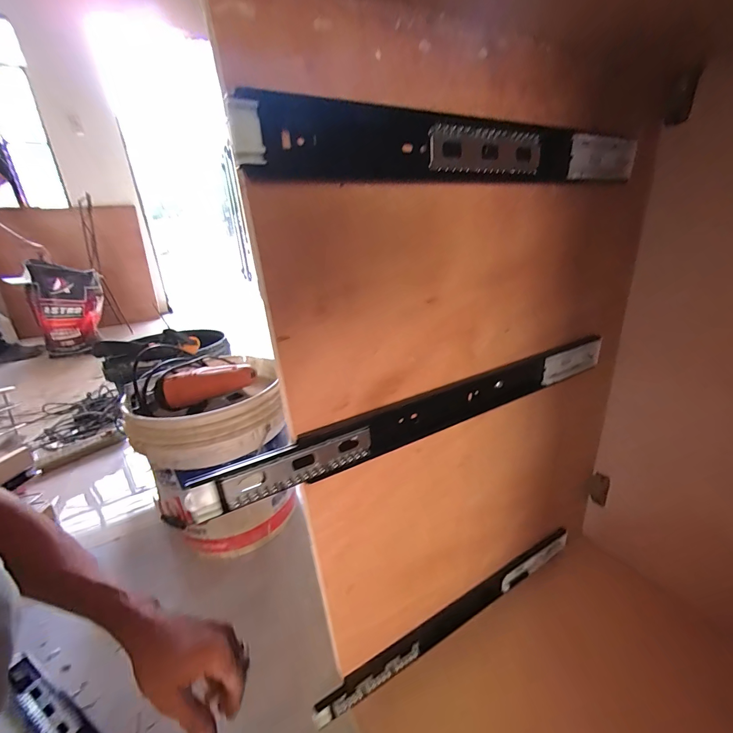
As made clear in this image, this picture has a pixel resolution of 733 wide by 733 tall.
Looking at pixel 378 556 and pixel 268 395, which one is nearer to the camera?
pixel 378 556

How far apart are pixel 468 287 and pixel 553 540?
1.527 ft

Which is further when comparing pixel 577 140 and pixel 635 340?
pixel 635 340

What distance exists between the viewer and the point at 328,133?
8.20 inches

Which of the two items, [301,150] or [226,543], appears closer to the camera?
[301,150]

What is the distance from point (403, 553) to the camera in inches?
15.25

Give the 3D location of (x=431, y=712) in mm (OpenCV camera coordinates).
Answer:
(81, 434, 433)

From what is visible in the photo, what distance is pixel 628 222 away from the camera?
1.312ft

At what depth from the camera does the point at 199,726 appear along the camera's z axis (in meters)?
0.337

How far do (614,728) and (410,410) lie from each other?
1.405ft

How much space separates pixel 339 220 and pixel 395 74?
0.101 meters

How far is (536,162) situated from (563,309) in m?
0.167

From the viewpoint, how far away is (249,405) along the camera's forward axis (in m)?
0.585

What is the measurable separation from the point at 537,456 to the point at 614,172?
345 millimetres

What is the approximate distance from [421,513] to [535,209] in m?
0.330

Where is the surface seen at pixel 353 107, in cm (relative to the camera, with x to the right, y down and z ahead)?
(-0.8, -15.6, 20.8)

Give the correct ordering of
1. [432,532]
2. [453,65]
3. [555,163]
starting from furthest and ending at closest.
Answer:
1. [432,532]
2. [555,163]
3. [453,65]

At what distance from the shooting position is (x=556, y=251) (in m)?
0.364

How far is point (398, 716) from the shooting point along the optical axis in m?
0.436

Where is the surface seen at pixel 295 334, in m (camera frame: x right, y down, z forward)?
(-0.051, -0.023, 0.247)

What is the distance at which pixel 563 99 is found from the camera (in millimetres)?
297

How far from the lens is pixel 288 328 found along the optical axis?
0.243 metres

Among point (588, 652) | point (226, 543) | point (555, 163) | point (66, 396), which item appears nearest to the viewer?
point (555, 163)
